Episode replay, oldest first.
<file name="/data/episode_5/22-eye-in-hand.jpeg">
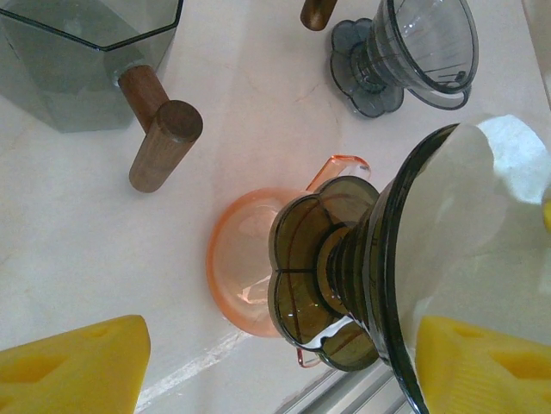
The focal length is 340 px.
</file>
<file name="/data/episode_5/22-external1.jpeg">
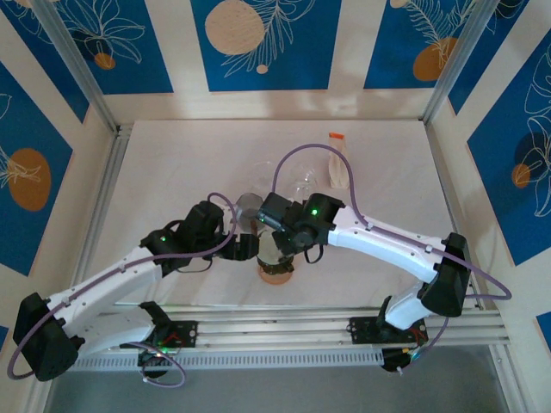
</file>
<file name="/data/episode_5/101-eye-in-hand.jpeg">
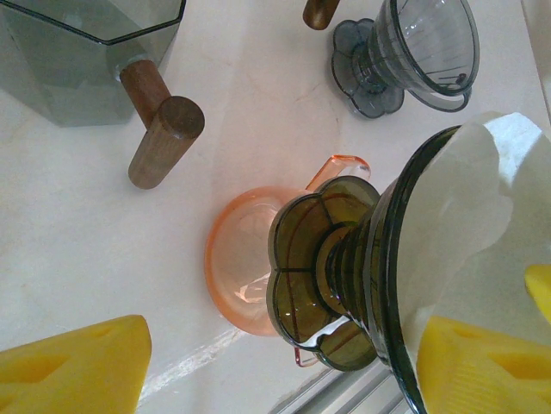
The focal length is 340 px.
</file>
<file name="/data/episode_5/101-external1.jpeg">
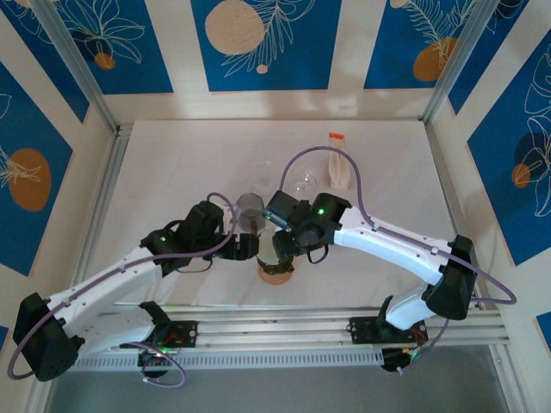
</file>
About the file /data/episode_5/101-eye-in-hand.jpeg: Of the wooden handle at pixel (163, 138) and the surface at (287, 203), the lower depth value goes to the wooden handle at pixel (163, 138).
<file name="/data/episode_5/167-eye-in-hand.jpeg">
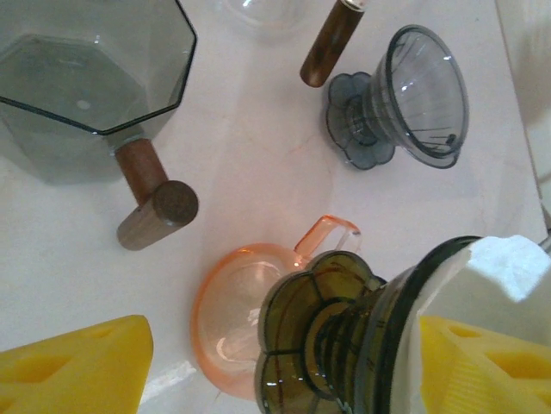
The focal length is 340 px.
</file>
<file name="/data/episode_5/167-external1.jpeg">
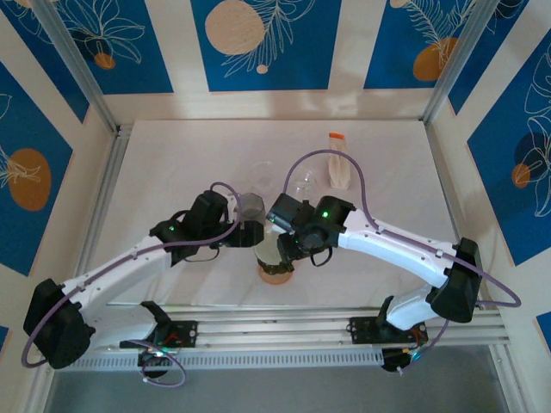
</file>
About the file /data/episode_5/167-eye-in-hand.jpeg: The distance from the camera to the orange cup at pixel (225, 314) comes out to 232 millimeters.
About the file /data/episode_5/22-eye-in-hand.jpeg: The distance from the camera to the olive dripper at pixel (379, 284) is 93 millimeters.
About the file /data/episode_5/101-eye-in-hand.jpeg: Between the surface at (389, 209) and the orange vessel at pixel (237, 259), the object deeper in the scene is the orange vessel at pixel (237, 259).
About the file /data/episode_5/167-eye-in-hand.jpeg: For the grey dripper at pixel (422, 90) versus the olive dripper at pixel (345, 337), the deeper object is the grey dripper.
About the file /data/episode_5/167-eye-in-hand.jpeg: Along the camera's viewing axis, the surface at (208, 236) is 237 millimeters out.
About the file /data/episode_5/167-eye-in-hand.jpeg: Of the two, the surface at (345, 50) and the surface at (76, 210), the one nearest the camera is the surface at (76, 210).
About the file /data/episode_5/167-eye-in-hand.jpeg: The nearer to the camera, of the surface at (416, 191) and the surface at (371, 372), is the surface at (371, 372).
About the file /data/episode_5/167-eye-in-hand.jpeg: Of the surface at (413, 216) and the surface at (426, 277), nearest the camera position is the surface at (426, 277).
